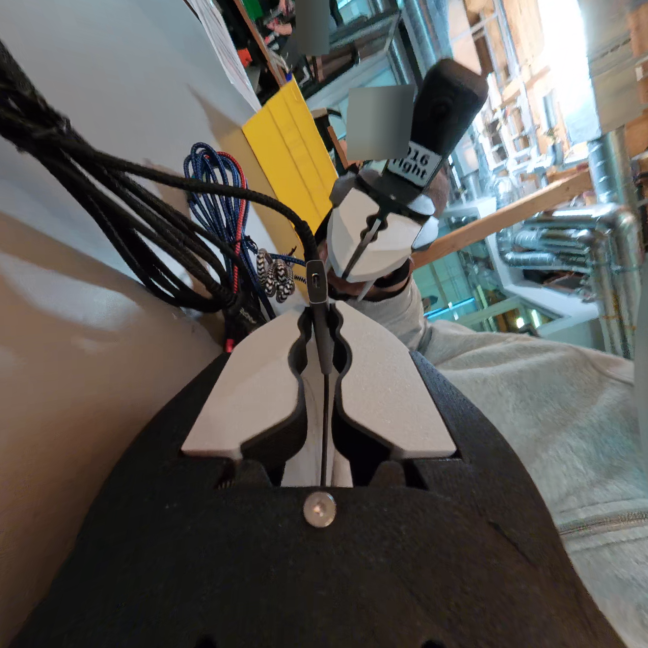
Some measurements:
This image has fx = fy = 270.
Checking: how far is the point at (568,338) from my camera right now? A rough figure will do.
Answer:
approximately 275 centimeters
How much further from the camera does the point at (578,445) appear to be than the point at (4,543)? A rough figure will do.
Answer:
approximately 18 centimeters
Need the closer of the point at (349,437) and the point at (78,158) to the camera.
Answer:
the point at (349,437)
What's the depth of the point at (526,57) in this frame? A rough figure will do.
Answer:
approximately 315 centimeters
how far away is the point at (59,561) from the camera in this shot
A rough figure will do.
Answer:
approximately 7 centimeters
